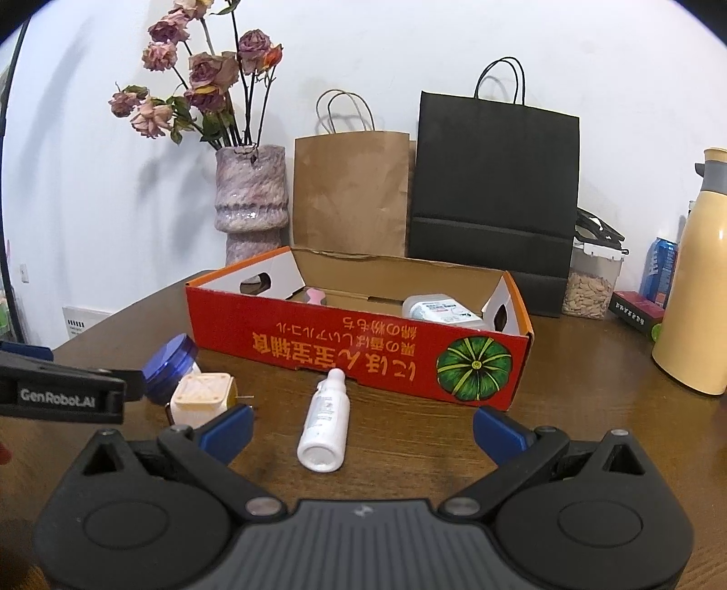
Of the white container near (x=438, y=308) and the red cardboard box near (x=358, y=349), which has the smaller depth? The red cardboard box.
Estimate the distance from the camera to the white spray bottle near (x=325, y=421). 19.8 cm.
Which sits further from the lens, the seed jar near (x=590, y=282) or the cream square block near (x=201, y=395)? The seed jar.
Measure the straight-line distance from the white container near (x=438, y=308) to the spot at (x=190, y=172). 60.9 cm.
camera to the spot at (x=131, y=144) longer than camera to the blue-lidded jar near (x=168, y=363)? Yes.
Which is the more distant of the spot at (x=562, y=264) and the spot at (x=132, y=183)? The spot at (x=132, y=183).
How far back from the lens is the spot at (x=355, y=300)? 48.6 cm.
